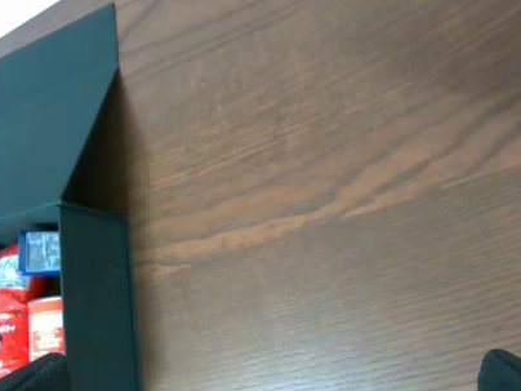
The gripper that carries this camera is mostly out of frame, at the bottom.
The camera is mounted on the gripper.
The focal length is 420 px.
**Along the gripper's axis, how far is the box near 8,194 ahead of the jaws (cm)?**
approximately 27.9 cm

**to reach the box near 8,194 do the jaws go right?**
nope

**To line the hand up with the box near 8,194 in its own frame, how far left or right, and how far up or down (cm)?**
23.6 cm to the left / 5.4 cm down

